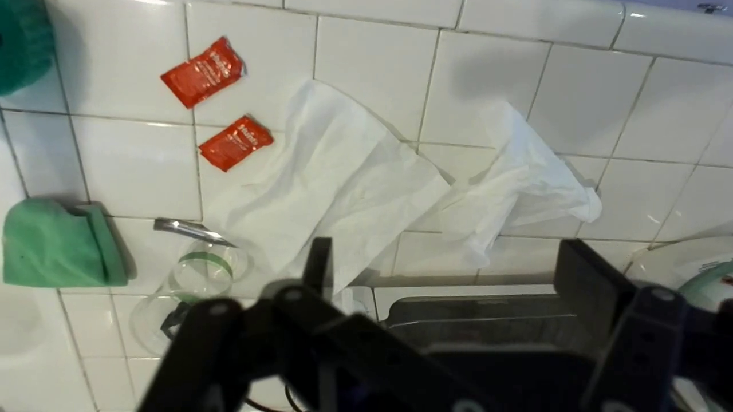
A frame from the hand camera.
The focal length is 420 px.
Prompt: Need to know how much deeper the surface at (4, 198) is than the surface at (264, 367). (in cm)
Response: Roughly 31.1 cm.

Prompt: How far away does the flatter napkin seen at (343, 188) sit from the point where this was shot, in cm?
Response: Roughly 45.2 cm from the viewpoint.

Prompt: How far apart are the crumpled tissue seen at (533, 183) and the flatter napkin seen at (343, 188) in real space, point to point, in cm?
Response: It's about 19.8 cm.

